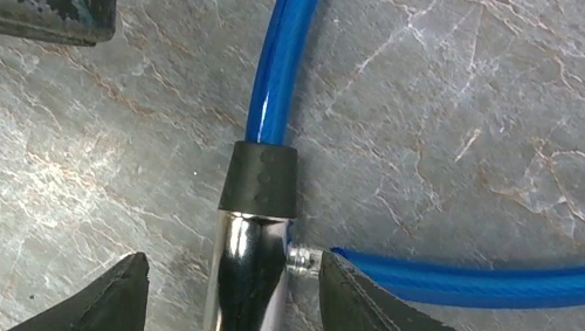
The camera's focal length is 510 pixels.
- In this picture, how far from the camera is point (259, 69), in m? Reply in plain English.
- 0.160 metres, roughly.
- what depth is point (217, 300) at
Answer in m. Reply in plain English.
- Around 0.147 metres.
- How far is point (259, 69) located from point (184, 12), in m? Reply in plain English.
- Roughly 0.033 metres.
